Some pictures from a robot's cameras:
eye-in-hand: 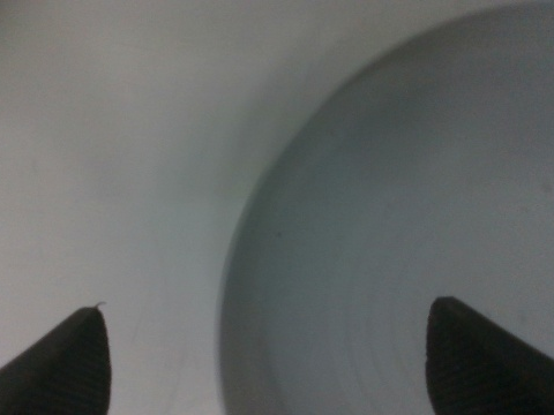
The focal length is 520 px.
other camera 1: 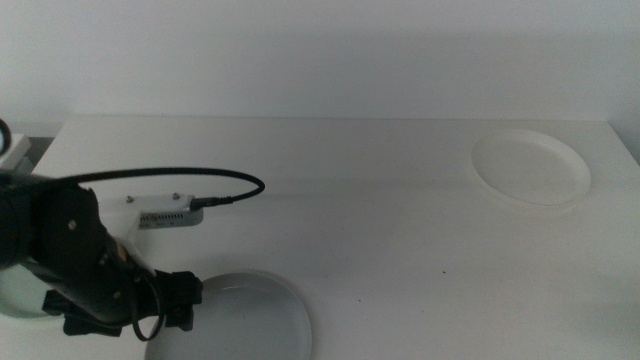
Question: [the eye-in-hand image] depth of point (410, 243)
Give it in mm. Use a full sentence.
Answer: Looking through the camera, point (410, 243) is about 176 mm away.

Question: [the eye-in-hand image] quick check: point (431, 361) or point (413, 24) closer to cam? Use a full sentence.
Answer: Of point (431, 361) and point (413, 24), the one in front from the camera's view is point (431, 361).

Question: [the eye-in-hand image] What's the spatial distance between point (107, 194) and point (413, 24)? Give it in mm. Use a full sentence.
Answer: Point (107, 194) and point (413, 24) are 107 mm apart.

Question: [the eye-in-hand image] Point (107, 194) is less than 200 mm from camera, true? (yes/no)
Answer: Yes.

